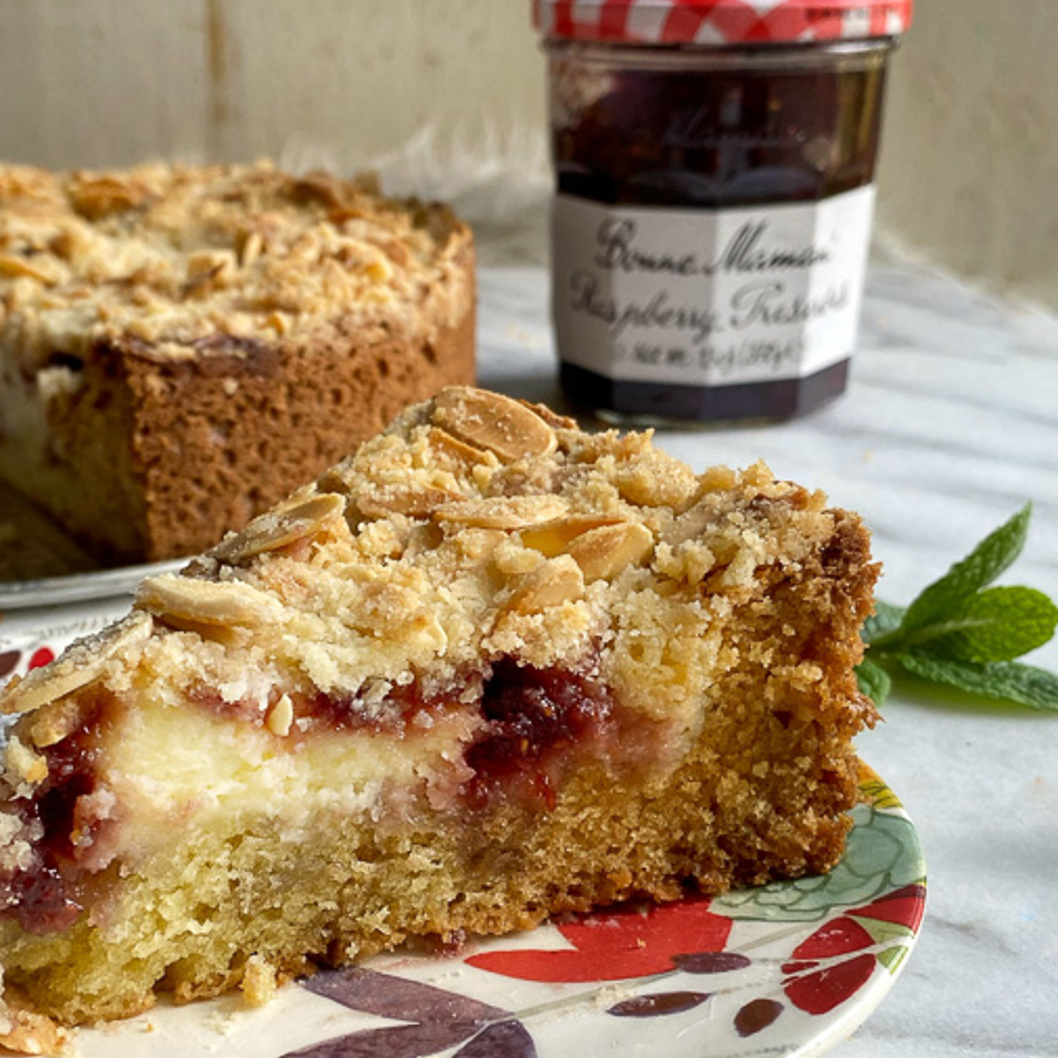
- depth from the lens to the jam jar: 55.6 cm
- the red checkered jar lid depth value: 53.3 cm
